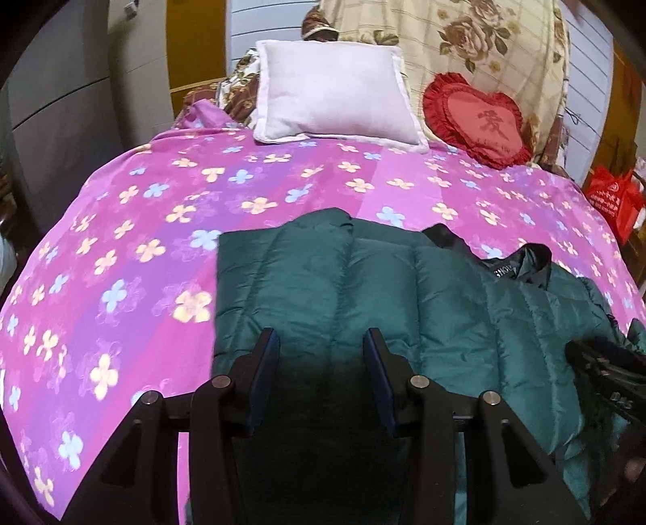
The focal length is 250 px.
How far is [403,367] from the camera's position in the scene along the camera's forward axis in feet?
0.284

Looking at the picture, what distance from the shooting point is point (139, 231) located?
26.0 cm

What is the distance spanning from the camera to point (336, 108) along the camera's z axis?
46.4 centimetres

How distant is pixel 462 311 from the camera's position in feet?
0.457

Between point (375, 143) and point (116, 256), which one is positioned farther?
point (375, 143)

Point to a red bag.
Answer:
(613, 198)

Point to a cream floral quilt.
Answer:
(464, 35)

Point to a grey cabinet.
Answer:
[61,101]

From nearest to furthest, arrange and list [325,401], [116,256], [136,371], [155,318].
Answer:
[325,401] < [136,371] < [155,318] < [116,256]

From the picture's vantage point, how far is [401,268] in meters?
0.161

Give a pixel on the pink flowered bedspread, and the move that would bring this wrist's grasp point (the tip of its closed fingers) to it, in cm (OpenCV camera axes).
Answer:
(121, 249), offset (-25.5, -6.1, 10.6)

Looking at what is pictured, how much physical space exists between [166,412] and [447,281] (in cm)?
17.1

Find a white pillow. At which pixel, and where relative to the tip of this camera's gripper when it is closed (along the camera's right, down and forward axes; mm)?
(335,97), offset (28, -423, 329)

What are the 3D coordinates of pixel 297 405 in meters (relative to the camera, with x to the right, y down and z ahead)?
(-0.012, 0.063, 0.105)

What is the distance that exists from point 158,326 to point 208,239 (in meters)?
0.114

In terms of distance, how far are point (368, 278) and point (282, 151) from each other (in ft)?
1.232

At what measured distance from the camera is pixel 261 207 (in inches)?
11.64

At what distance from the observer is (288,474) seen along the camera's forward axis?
8.2 centimetres

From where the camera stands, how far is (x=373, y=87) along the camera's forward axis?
0.473 m

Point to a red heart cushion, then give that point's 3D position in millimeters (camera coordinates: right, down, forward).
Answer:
[480, 121], at (515, -490, 585)

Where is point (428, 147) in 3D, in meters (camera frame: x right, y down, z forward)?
(0.270, -0.319, 0.543)

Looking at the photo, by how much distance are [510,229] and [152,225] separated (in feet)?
1.725

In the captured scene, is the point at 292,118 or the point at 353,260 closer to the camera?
the point at 353,260
